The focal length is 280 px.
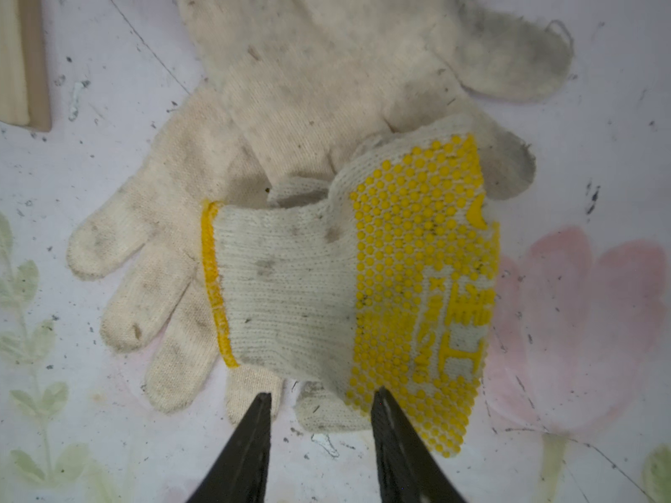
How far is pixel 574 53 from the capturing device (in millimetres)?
131

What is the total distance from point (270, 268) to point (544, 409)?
0.508ft

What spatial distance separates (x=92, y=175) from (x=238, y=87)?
99 mm

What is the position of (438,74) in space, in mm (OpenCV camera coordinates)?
(43, -69, 119)

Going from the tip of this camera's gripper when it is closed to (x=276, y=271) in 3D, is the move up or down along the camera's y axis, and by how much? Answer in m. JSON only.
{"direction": "up", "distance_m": 0.041}

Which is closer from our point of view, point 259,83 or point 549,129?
point 259,83

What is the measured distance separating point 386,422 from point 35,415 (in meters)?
0.215

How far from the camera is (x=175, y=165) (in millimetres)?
131

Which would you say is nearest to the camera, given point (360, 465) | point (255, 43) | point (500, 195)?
point (255, 43)

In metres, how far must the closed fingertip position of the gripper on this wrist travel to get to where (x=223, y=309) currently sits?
0.056

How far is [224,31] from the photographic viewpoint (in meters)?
0.113

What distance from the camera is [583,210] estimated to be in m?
0.140

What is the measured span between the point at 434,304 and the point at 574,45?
0.128m

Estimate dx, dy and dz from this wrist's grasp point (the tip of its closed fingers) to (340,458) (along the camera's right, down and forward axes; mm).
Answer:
(8, 58, 62)

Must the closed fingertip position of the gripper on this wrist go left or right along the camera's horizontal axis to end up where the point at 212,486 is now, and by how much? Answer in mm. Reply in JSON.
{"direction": "left", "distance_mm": 21}

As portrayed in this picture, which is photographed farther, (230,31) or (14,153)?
(14,153)

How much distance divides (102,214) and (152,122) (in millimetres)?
53

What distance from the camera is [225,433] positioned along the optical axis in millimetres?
159

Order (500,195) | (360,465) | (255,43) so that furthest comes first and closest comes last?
(360,465) > (500,195) > (255,43)

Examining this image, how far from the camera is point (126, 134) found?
0.139 m

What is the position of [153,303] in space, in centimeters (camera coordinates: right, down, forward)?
(-9.7, 2.5, 14.4)

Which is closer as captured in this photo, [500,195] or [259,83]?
[259,83]

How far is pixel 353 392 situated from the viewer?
117 mm

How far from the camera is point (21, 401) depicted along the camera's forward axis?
0.159m

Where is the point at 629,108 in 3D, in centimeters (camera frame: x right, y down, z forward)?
(13.2, -6.0, 13.4)

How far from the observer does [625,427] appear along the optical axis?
0.500ft

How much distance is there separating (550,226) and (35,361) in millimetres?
288
